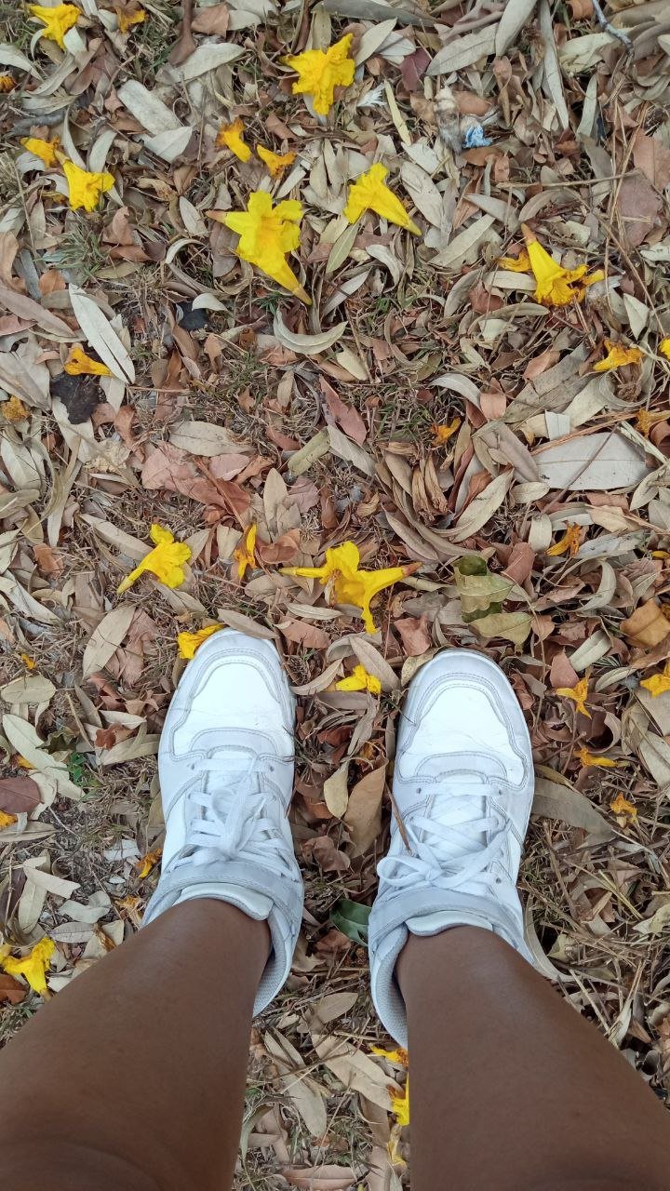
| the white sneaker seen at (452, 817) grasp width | 90 mm |
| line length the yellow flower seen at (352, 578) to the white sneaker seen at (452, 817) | 177 mm |
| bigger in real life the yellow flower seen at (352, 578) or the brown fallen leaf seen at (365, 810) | the yellow flower |
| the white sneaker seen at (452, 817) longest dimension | 268 mm |
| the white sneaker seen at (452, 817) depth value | 557 mm |
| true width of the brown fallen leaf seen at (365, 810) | 24 mm |
